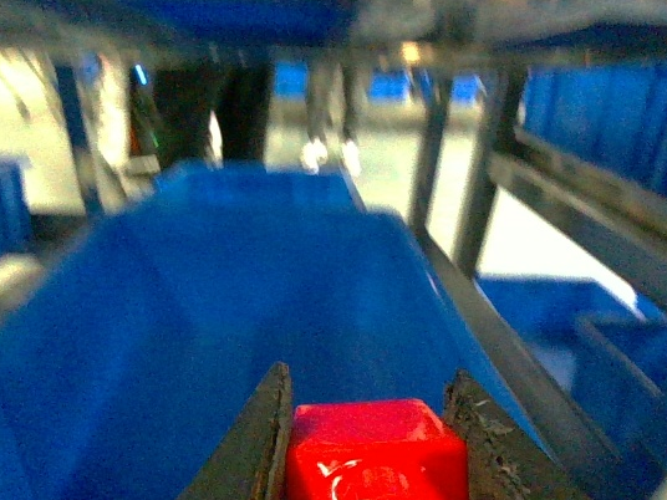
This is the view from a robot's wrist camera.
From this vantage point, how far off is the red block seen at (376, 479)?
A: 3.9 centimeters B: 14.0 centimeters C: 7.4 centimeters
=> C
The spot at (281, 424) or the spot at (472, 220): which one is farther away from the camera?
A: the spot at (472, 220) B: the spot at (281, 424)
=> A
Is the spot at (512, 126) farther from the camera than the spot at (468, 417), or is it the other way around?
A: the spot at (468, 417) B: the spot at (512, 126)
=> B
